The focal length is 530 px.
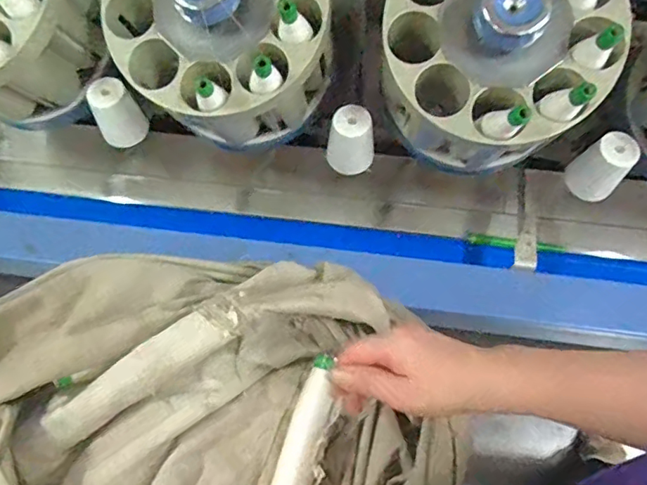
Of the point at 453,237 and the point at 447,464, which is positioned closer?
the point at 447,464

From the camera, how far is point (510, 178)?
1.15 meters

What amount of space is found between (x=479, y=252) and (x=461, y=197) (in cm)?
12.9

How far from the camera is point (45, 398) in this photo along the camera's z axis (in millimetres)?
492

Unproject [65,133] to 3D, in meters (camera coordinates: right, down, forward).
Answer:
(-0.546, -0.229, 1.129)

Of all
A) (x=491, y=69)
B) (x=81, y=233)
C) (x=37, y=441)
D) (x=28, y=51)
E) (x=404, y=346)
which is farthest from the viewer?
(x=81, y=233)

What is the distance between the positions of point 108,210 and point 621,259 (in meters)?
1.17

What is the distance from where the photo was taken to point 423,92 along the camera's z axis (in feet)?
2.14

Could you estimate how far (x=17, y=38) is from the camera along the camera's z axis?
584mm

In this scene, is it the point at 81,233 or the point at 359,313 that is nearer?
the point at 359,313

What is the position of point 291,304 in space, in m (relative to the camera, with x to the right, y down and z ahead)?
(-0.029, 0.056, 0.484)

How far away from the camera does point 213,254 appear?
1.16 metres

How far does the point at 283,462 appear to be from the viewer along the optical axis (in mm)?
508

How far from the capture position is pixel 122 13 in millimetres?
611

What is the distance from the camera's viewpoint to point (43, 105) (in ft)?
2.29

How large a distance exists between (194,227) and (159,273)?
65.3 centimetres

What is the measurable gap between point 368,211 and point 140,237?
0.51m

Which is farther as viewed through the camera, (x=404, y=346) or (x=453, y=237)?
(x=453, y=237)

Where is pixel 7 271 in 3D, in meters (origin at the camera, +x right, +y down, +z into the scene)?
(-0.700, 0.065, 1.183)

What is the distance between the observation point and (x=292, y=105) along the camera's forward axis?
24.94 inches

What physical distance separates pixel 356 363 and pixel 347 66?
579mm

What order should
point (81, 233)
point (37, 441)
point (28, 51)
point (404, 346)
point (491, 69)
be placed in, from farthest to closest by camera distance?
1. point (81, 233)
2. point (28, 51)
3. point (491, 69)
4. point (37, 441)
5. point (404, 346)

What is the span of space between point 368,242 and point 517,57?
2.391ft
